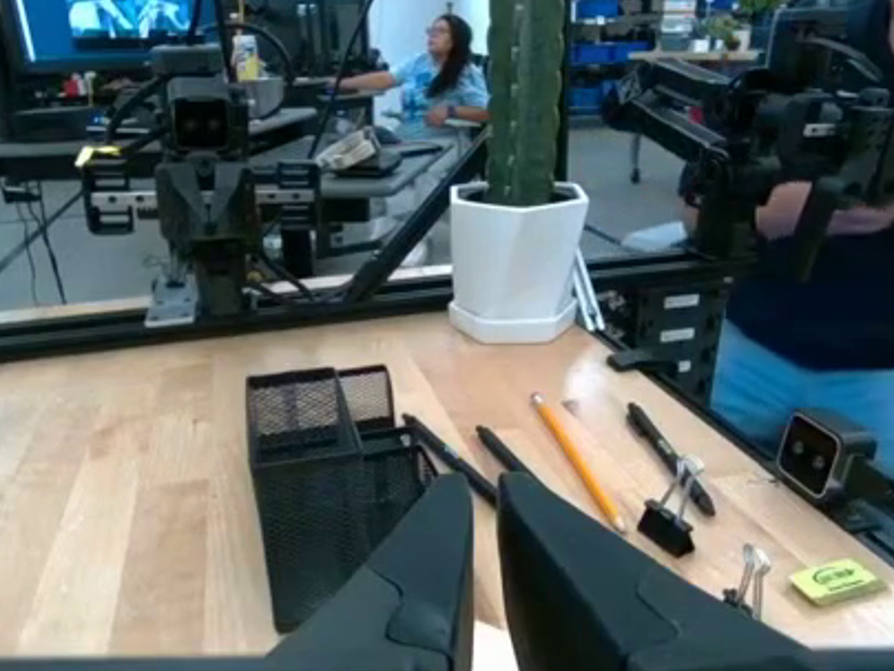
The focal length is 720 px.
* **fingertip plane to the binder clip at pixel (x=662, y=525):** 26.2 cm
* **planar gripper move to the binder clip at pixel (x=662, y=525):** right by 13.4 cm, then down by 17.0 cm
